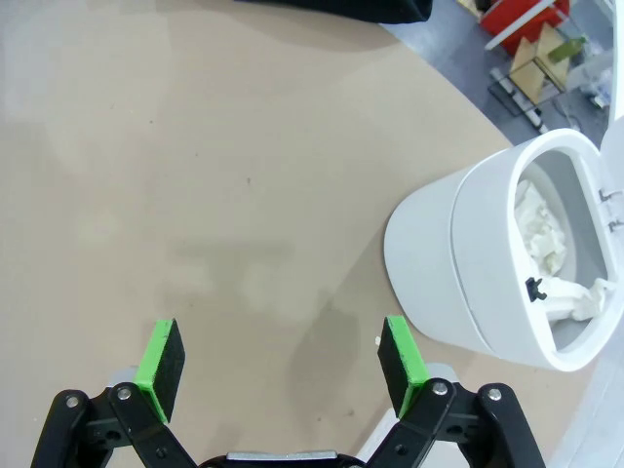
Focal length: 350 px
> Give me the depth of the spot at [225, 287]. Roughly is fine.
Looks like 24 centimetres.
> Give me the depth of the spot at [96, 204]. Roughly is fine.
Looks like 22 centimetres.
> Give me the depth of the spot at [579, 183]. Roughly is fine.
Looks like 18 centimetres.
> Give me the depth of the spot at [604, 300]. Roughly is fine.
Looks like 17 centimetres.
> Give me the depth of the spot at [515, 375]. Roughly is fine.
Looks like 30 centimetres.
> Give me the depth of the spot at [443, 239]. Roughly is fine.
Looks like 19 centimetres.
